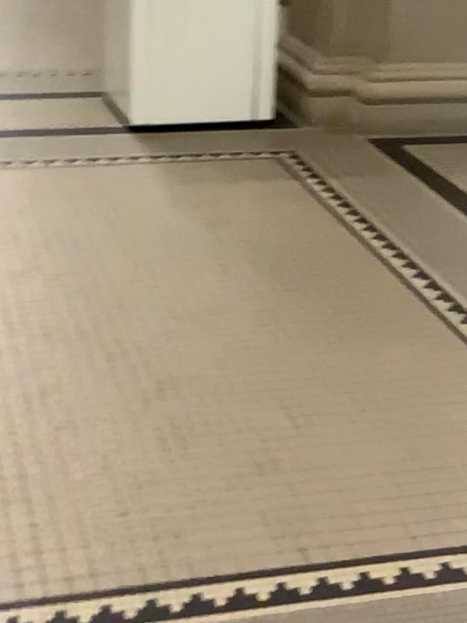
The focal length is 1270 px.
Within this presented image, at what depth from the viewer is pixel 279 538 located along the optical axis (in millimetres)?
2491

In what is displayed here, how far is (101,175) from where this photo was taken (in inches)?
177

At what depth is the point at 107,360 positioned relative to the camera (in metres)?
3.16

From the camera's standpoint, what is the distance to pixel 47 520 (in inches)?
99.0

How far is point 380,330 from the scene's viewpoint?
339 centimetres

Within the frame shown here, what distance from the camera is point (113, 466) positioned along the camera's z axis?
2703 millimetres

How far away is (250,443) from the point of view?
282 cm
